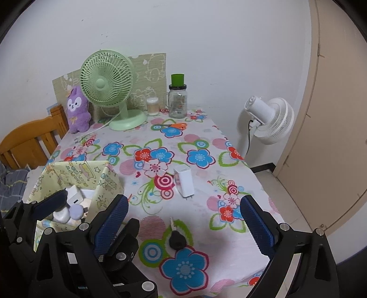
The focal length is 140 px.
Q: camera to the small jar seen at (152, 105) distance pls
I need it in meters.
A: 0.617m, roughly.
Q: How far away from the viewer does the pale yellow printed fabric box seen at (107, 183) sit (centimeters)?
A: Close to 23.2cm.
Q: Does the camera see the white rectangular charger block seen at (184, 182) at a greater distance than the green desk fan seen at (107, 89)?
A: Nope.
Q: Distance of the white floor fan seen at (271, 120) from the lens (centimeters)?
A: The depth is 64.7cm.
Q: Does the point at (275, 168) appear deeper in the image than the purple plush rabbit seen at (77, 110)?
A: Yep.
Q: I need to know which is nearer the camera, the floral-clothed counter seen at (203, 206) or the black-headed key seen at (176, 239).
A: Closer: the black-headed key
